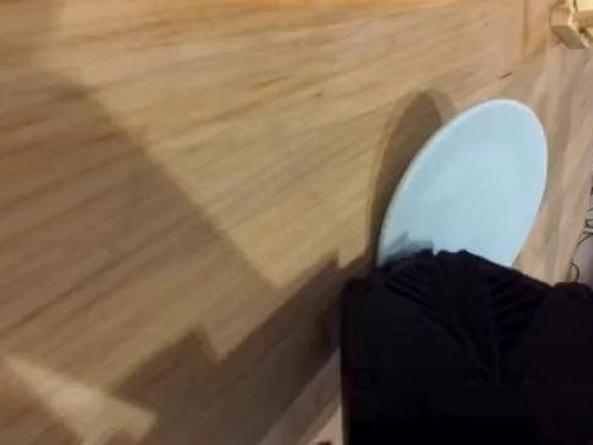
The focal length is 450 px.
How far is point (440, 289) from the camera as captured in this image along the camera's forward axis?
164 mm

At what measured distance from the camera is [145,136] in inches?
3.79

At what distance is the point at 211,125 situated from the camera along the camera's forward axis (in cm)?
10.9

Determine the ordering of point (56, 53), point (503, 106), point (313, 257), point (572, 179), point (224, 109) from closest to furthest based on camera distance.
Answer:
point (56, 53) → point (224, 109) → point (313, 257) → point (503, 106) → point (572, 179)

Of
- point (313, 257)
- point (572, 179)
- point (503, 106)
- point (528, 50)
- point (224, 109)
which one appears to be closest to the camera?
point (224, 109)

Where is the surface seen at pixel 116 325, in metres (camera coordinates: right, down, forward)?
(-0.038, 0.022, 0.099)

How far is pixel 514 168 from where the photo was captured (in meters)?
0.198

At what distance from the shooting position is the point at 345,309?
15.1 cm

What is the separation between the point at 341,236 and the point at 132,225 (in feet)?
0.275

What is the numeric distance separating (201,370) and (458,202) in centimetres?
12.9

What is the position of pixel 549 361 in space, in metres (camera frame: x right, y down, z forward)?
(0.075, 0.041, 0.128)

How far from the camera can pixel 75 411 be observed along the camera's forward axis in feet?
0.311

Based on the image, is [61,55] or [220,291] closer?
[61,55]

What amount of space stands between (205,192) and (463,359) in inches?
3.48

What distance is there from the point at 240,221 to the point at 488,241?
0.136 metres

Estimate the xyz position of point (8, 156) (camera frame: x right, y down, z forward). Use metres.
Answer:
(-0.047, -0.011, 0.078)

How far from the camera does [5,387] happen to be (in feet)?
0.274

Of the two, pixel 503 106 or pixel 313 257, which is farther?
pixel 503 106

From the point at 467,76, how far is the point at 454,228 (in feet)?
0.305

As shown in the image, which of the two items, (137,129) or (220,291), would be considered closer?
(137,129)

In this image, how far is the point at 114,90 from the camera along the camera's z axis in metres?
0.090

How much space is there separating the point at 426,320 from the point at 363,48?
94 millimetres

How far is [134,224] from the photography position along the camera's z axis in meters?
0.098
